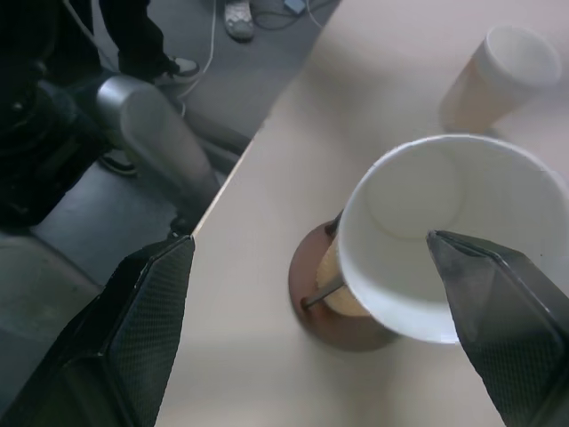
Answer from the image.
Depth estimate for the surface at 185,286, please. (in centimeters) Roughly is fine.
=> 9 cm
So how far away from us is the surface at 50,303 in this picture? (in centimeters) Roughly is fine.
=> 49 cm
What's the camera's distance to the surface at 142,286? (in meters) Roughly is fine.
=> 0.07 m
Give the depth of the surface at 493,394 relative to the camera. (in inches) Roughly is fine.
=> 3 in
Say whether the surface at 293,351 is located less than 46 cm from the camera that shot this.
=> yes
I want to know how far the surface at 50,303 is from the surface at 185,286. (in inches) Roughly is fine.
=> 20 in
